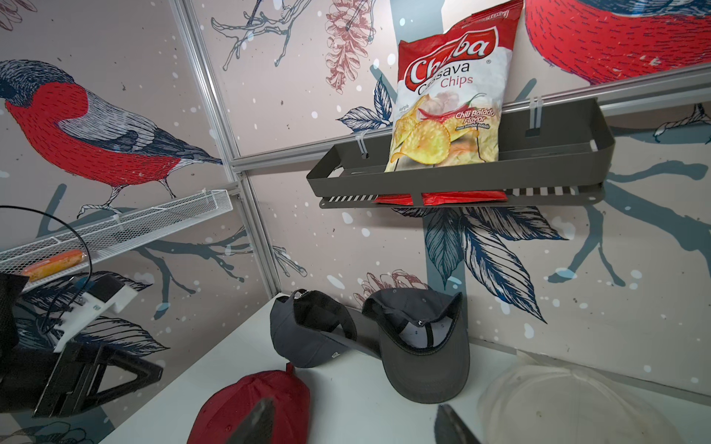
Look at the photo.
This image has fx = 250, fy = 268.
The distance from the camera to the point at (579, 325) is forty-six centimetres.
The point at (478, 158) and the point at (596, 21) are twenty-four centimetres apart.
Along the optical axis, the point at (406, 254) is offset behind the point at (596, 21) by twenty-eight centimetres.
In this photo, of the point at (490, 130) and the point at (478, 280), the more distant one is the point at (478, 280).
